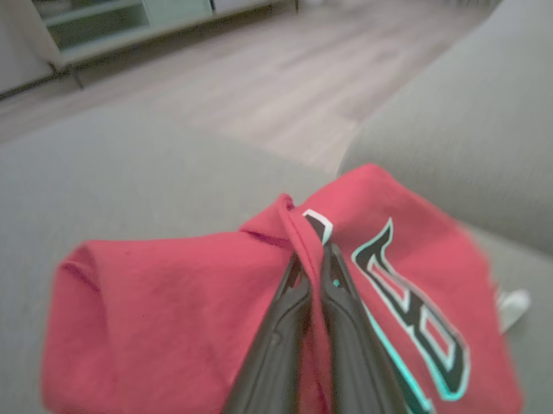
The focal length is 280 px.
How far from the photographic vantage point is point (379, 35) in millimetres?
1925

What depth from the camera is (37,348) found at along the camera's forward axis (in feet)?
0.612

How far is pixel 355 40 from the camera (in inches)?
74.54

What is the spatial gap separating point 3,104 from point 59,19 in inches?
22.03

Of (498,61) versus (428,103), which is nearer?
(428,103)

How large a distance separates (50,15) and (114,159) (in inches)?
69.79

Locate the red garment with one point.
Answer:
(174, 299)

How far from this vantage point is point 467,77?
46.3cm

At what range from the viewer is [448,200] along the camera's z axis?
338mm

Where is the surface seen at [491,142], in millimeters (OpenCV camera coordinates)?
(273, -84, 335)

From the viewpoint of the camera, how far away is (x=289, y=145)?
1.050 m

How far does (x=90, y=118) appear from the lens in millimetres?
475

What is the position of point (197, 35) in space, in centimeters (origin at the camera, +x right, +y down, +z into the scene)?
(-58.4, -128.6, 230.2)

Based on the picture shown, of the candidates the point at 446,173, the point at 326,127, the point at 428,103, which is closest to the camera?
the point at 446,173

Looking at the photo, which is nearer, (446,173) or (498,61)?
(446,173)

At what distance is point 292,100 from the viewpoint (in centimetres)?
131.2

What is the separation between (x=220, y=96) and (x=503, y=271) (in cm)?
142.9

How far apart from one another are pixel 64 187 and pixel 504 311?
409 mm
